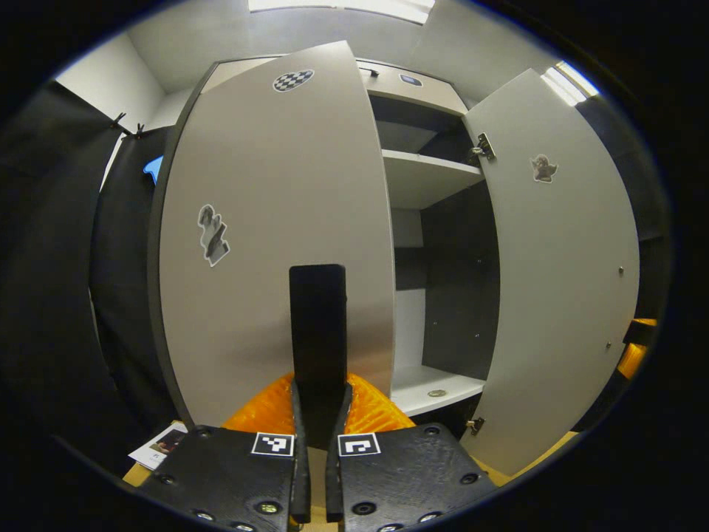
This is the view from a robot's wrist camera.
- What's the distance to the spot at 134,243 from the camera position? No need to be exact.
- 469mm
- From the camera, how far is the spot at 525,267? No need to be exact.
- 253mm
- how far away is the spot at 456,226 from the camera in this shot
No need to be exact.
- 430mm
